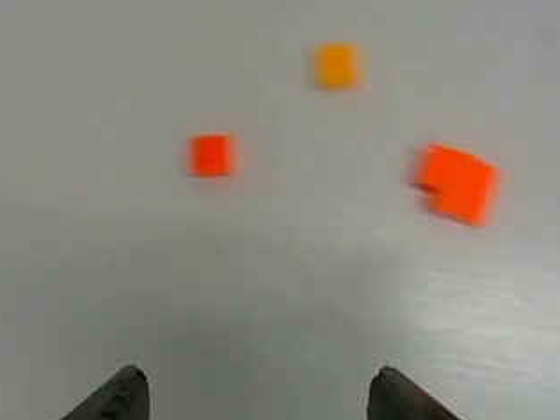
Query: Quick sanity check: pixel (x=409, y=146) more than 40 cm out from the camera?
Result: No
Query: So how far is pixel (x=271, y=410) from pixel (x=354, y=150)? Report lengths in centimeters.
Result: 11.1
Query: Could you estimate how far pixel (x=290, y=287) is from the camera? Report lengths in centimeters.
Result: 28.5
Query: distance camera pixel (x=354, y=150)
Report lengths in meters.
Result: 0.291
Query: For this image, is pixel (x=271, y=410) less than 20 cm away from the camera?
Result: No
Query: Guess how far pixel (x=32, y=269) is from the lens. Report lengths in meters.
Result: 0.298
